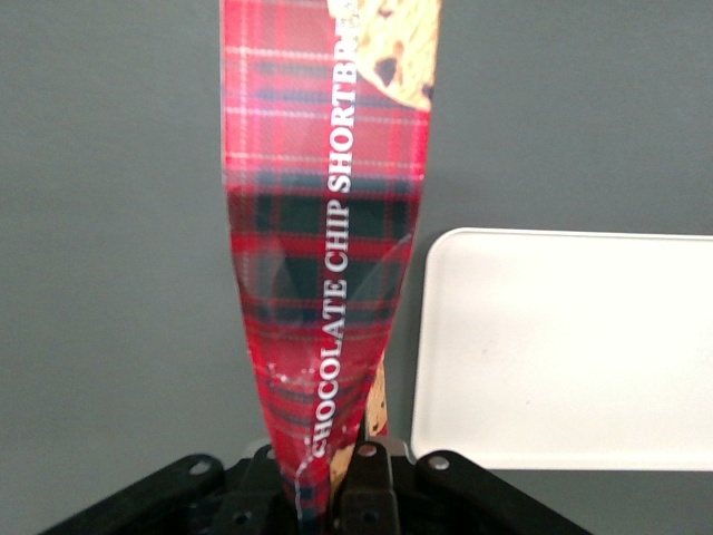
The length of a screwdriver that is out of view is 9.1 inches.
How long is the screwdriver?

9.1 inches

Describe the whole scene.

A black gripper at the bottom holds a red tartan package labelled as chocolate chip shortbread, with cookies pictured on it. To the right, a white tray-like item with rounded corners lies on a plain grey surface, and nothing is visible on it.

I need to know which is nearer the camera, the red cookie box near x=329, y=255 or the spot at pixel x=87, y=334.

The red cookie box near x=329, y=255

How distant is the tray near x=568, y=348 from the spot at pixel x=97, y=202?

488 mm

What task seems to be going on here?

The gripper seems to be picking up or moving a package of shortbread, perhaps to place it on the white tray.

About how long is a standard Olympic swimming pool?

50 meters

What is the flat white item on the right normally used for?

It looks like a tray, which is normally used for holding or carrying things.

